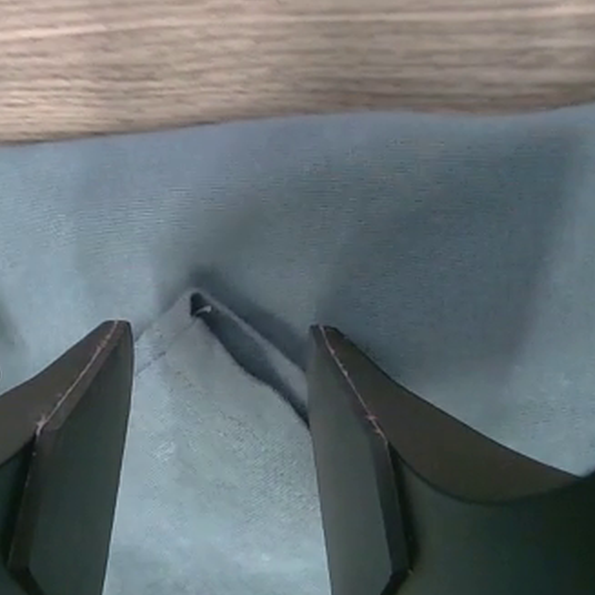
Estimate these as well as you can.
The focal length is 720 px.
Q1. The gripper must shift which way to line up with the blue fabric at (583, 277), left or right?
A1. right

